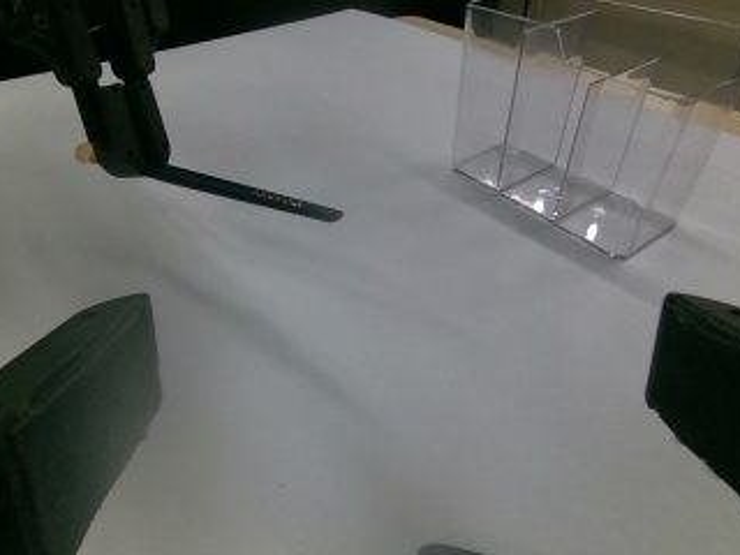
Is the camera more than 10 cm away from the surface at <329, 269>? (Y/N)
Y
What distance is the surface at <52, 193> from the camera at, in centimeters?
Looks like 31.7 cm.
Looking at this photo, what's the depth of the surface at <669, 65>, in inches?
Maybe 9.9 in.
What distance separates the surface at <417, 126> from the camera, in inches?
The surface at <417, 126> sits about 15.2 in away.
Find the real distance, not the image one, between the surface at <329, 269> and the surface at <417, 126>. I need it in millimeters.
That's roughly 180 mm.
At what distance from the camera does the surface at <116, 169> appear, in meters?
Its depth is about 0.219 m.
